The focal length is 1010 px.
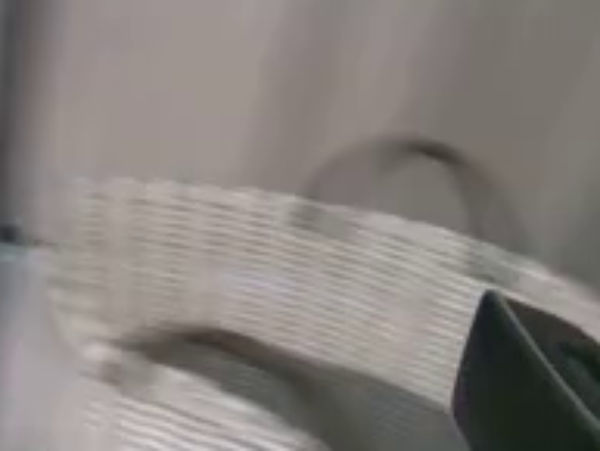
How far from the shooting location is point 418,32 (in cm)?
160.5

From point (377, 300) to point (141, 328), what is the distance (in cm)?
19.9

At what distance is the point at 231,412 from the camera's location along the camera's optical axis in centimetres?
57.8

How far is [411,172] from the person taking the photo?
1734 mm

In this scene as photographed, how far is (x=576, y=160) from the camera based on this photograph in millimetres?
1827

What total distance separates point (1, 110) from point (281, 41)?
898mm

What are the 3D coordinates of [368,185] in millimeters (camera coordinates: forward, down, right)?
(1707, -61, 96)

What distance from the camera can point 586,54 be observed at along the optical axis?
68.26 inches

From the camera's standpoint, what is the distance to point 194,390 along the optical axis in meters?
0.580

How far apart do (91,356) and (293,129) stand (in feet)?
3.471

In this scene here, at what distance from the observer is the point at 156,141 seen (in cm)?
158.3

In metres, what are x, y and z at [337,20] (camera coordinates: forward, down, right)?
(1.566, -0.293, 0.041)

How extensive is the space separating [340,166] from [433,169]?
15.6cm

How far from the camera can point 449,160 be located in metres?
1.689

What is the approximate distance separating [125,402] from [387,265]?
0.328 m

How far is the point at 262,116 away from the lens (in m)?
1.609

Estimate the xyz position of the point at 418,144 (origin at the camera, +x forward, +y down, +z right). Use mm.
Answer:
(1703, -121, 169)
